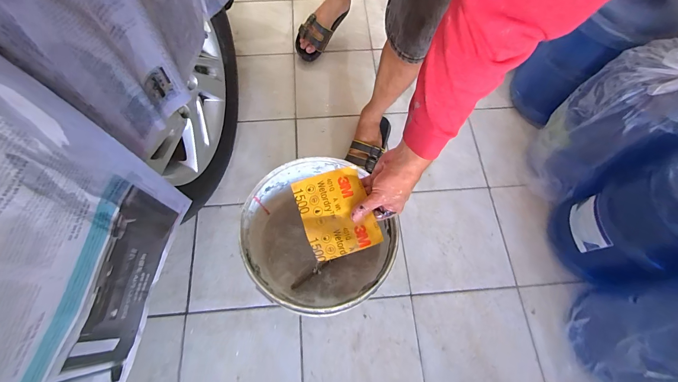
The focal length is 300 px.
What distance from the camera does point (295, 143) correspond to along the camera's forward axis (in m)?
1.019

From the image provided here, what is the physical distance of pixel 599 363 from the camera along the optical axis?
644 millimetres

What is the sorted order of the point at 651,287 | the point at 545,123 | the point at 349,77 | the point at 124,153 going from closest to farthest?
the point at 124,153
the point at 651,287
the point at 545,123
the point at 349,77

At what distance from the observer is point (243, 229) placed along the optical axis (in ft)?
1.910

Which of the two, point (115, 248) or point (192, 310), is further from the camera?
point (192, 310)

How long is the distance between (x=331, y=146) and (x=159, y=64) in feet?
1.888

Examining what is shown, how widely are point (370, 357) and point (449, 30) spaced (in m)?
0.738

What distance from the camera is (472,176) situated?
3.256ft

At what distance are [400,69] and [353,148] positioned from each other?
0.321 m

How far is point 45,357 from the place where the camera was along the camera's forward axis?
38.7cm

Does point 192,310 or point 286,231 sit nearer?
point 286,231

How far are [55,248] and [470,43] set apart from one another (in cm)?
56.1

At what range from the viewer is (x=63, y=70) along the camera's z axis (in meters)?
0.368

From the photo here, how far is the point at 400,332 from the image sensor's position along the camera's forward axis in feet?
2.583

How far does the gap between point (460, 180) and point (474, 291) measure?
1.165 ft

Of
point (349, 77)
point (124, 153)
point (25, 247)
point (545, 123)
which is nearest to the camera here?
point (25, 247)

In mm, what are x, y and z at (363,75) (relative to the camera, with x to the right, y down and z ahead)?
(93, -431, 1120)

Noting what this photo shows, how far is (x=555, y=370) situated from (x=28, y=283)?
41.11 inches

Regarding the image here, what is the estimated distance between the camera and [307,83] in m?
1.101

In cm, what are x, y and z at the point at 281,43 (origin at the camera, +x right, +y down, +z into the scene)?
(-23.5, -60.7, 123.6)

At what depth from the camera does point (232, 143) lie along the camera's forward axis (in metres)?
0.942

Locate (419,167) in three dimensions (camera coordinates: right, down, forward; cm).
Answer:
(11.9, -3.4, 44.5)
